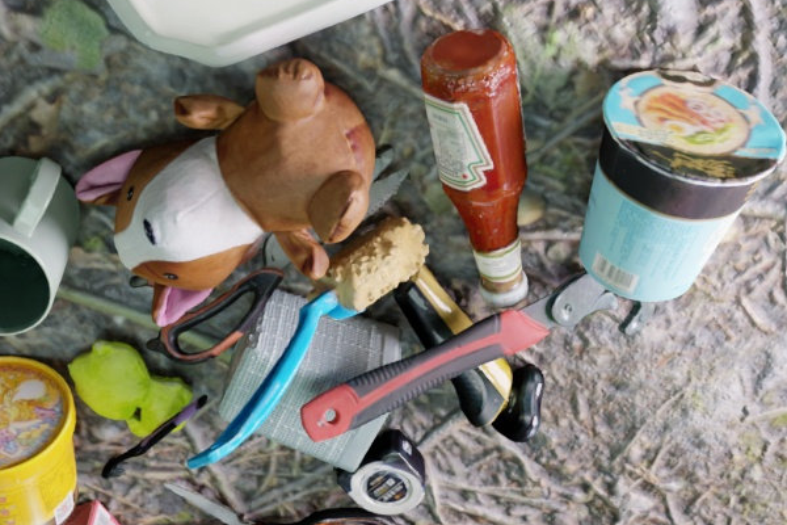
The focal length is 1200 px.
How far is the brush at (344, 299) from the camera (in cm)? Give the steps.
Edges: (186, 463), (421, 230)
Physical size across the view ~ 21.4 cm
Size in the image = sqrt((421 - 186)**2 + (463 - 230)**2) = 331 px
Depth = focal length * physical size / size in the image = 1200 * 21.4 / 331 = 77.6 cm
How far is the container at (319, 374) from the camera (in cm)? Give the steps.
Edges: (231, 365), (388, 416)
Physical size across the view ~ 12.2 cm
Size in the image = sqrt((388 - 231)**2 + (416 - 365)**2) = 165 px
Depth = focal length * physical size / size in the image = 1200 * 12.2 / 165 = 88.7 cm
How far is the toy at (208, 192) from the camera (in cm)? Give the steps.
Edges: (113, 236), (375, 143)
Physical size across the view ~ 17.9 cm
Size in the image = sqrt((375 - 113)**2 + (236 - 143)**2) = 278 px
Depth = focal length * physical size / size in the image = 1200 * 17.9 / 278 = 77.3 cm
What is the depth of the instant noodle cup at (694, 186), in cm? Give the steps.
Edges: (670, 70), (670, 300)
Physical size across the view ~ 14.7 cm
Size in the image = 300 - 70 = 230 px
Depth = focal length * physical size / size in the image = 1200 * 14.7 / 230 = 76.7 cm
